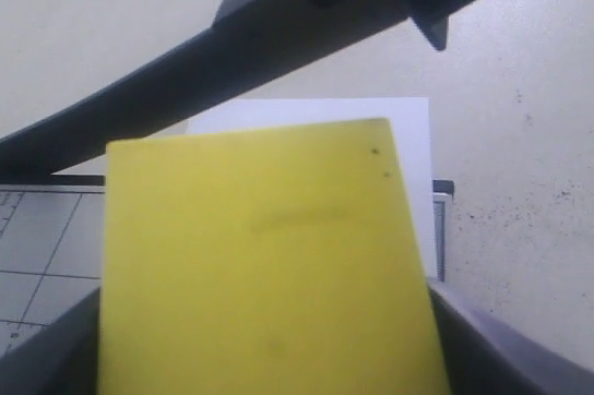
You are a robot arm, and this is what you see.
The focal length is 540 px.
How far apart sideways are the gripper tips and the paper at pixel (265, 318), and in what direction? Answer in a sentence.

The horizontal offset in the image from the tool tip to the paper at pixel (265, 318) is 0.1 inches left.

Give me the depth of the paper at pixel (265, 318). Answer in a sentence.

From the viewpoint of this photo, the paper at pixel (265, 318) is 3.9 inches away.

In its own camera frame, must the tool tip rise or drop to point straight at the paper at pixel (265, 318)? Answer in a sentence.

To be aimed dead at the paper at pixel (265, 318), I should move in my camera view up.

